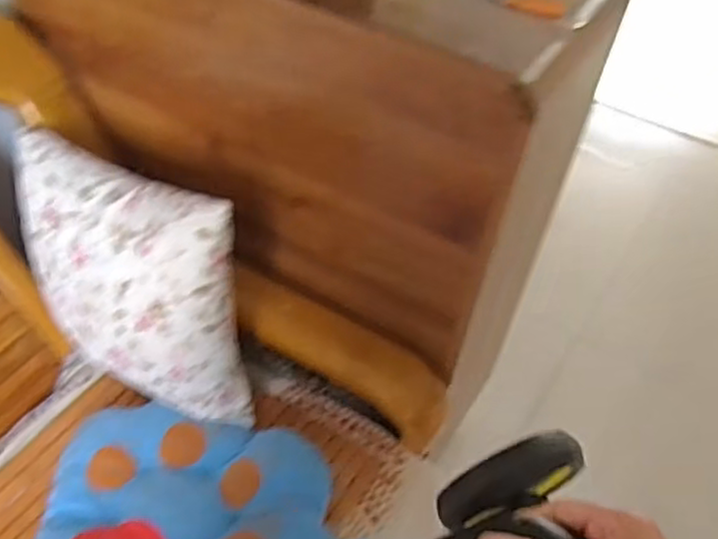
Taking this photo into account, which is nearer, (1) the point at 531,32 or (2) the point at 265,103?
(1) the point at 531,32

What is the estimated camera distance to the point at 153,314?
0.911 metres

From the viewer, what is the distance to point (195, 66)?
3.227ft

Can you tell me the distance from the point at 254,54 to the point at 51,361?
1.844ft

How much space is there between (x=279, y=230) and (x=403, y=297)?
0.211 meters

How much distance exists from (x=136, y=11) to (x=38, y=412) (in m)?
0.588

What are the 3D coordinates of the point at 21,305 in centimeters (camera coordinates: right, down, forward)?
(-51.1, 5.8, 106.6)

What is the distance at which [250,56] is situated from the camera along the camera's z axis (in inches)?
36.06

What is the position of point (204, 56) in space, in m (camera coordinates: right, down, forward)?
(-0.203, -0.269, 0.967)

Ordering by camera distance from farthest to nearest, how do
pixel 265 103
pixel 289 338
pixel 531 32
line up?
pixel 289 338 > pixel 265 103 > pixel 531 32

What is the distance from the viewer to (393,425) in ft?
3.426

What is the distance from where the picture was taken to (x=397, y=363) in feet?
3.425

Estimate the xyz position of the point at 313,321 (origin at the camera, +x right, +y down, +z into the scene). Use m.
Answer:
(-0.069, 0.080, 1.052)

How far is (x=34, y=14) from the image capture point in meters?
1.049

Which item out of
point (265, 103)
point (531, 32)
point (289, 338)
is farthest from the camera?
point (289, 338)

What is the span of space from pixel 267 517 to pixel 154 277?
345mm

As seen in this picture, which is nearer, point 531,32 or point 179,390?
point 531,32

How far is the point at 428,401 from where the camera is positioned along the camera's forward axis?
1.034m

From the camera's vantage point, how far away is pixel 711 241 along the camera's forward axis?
2.159m

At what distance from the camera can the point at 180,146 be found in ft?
3.527

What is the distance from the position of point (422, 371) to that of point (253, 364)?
0.264 m

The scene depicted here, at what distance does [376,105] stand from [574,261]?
3.890ft
